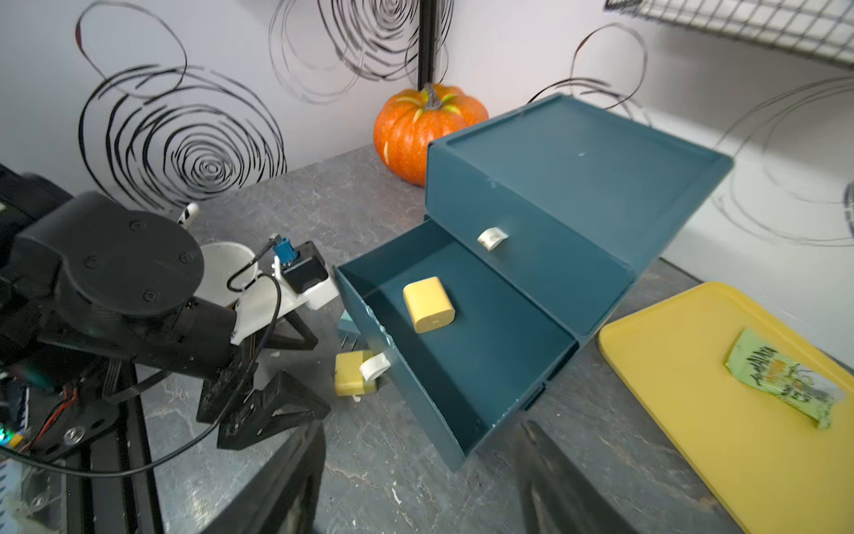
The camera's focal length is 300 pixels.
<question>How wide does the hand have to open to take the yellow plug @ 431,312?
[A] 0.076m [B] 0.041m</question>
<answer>B</answer>
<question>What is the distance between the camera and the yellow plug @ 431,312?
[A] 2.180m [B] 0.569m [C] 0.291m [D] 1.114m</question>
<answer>C</answer>
